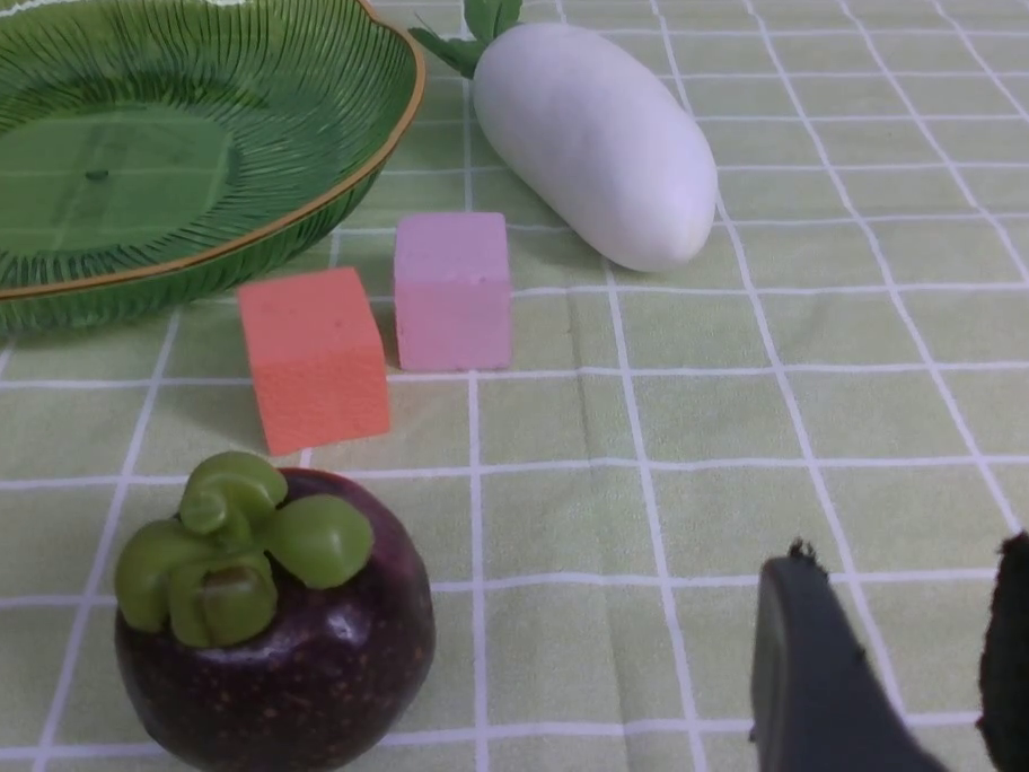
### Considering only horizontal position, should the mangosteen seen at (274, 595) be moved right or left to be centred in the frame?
right

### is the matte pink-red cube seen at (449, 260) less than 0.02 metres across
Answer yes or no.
no

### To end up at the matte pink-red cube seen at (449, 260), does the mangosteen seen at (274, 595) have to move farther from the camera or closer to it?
farther

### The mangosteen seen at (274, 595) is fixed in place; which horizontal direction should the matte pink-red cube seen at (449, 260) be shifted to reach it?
left

